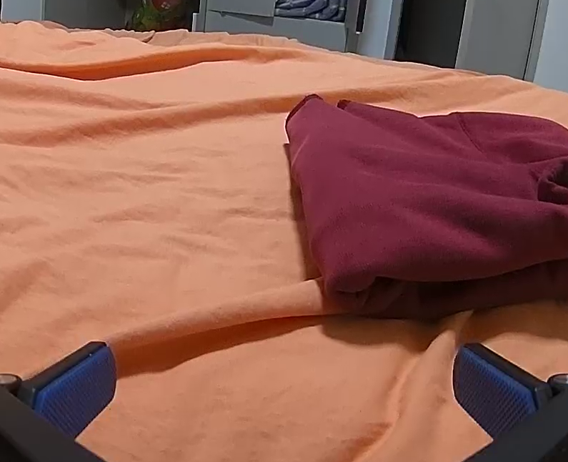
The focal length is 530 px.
**Question:** Estimate how far from the lens the spot at (452, 87) is. Tell me briefly.
**Answer:** Depth: 795 mm.

**Question:** Is the distance from the camera to the spot at (319, 425) greater than the distance to the spot at (135, 95)? Answer yes or no.
**Answer:** no

**Question:** Depth-wise, the spot at (421, 279) or the spot at (374, 433): which comes first? Answer in a sentence.
**Answer:** The spot at (374, 433) is closest.

**Question:** What depth would a depth sensor at the camera report for the spot at (37, 265)? Tell me briefly.
**Answer:** Approximately 285 mm.

**Question:** Is the spot at (391, 380) less than 400 mm out from the lens? Answer yes or no.
**Answer:** yes

**Question:** What's the straight distance from the spot at (374, 433) over to the spot at (421, 279)? Tell me briefly.
**Answer:** About 93 mm apart.

